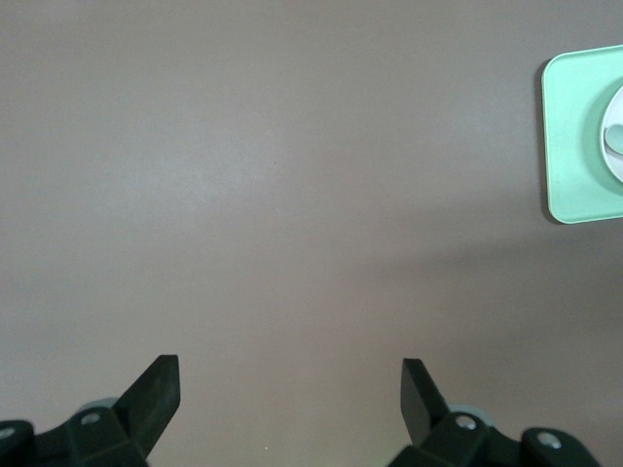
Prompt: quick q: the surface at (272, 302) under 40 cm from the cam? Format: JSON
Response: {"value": false}

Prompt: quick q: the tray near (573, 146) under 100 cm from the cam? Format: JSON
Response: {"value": true}

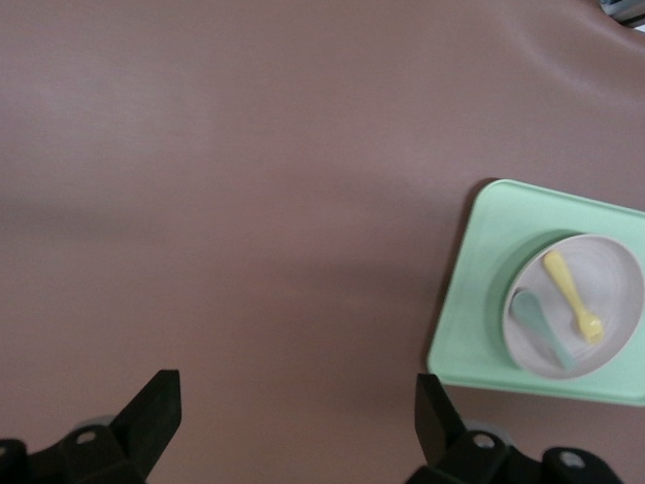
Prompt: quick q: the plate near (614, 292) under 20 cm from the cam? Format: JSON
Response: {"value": false}

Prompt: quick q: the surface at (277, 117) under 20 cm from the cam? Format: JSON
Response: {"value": false}

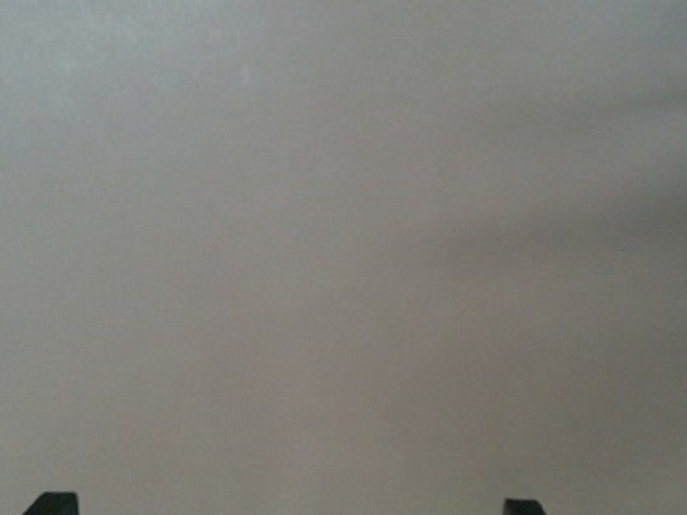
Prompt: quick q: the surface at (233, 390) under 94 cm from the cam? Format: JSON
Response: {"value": true}

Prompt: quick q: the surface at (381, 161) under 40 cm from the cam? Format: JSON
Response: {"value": false}

